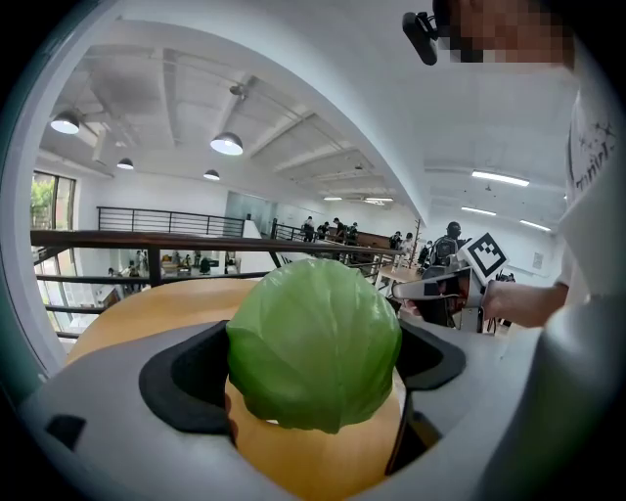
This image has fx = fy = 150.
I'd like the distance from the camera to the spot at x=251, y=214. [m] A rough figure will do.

6.52 m

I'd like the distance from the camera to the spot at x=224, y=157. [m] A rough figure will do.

4.65 m

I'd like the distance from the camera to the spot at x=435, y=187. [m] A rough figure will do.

4.08 m

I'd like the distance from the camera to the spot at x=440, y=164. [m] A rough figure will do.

2.97 m

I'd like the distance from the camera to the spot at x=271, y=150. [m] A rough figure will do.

4.67 m

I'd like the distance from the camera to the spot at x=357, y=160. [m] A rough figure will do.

4.19 m

